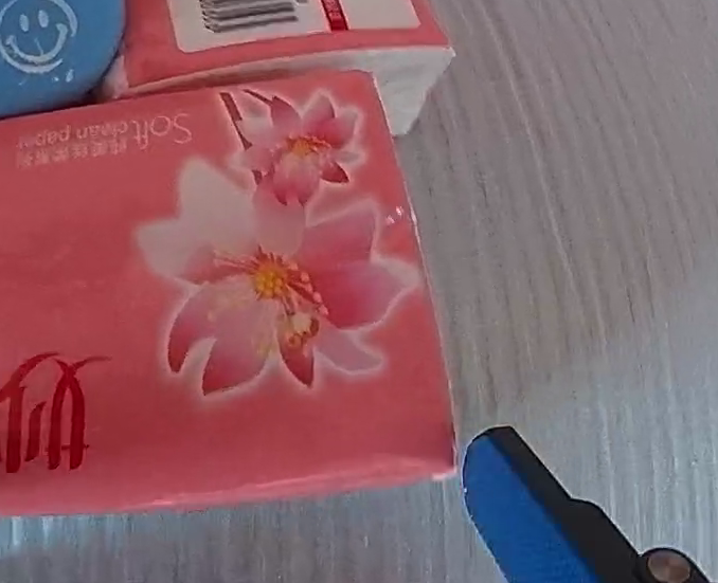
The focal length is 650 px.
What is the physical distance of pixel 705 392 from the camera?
19.2 cm

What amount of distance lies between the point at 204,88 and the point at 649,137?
0.16 m

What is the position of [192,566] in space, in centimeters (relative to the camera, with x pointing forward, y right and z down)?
(15.1, -3.9, 7.1)

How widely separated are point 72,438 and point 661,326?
0.17 meters

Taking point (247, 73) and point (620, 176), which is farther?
point (620, 176)

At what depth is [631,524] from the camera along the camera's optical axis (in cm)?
17.5

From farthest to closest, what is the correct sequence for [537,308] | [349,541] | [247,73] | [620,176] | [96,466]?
[620,176] → [537,308] → [349,541] → [247,73] → [96,466]

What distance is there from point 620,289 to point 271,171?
0.415 ft

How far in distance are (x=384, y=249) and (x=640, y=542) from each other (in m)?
0.13

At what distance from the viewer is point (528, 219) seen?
7.75 inches

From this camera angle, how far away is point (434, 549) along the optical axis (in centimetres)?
16.4

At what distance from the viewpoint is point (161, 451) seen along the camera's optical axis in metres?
0.10

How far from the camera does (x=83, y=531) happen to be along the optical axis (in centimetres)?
14.8

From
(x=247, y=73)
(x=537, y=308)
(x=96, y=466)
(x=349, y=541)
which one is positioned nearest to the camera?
(x=96, y=466)

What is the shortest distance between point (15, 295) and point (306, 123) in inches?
2.62

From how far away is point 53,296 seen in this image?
107 mm

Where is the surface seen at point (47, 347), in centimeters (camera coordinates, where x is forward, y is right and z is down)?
(10.4, -5.4, 1.1)

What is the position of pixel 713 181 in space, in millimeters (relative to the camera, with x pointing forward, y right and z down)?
(217, 137, -37)

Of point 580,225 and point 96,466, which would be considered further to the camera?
point 580,225

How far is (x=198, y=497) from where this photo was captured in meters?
0.11

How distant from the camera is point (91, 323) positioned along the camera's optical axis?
10.7cm

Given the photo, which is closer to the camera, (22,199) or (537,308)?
(22,199)

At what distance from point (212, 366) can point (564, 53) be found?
18.1 centimetres
